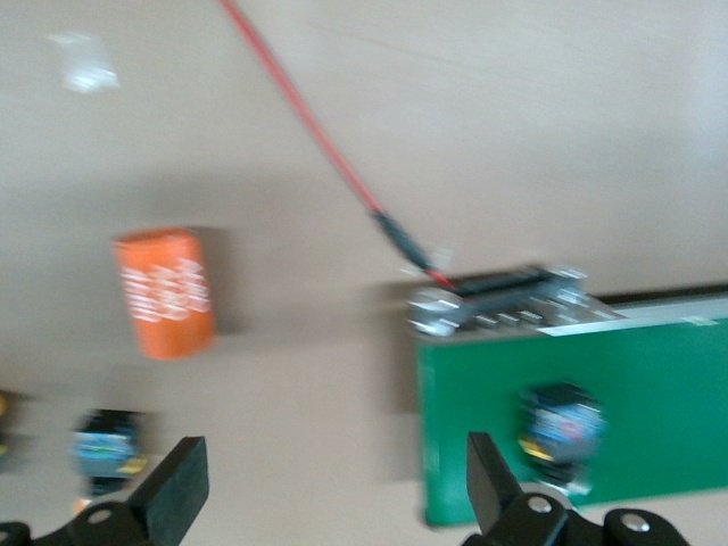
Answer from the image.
### Work out how far the spot at pixel (620, 379) is from the camera's viewpoint. (Unit: centimeters) Number only.
29.1

### Is the separation between the spot at pixel (267, 231) and the camera under 10 cm?
no

### From the viewpoint of this shot, is the spot at pixel (388, 104) under 70 cm away?
yes

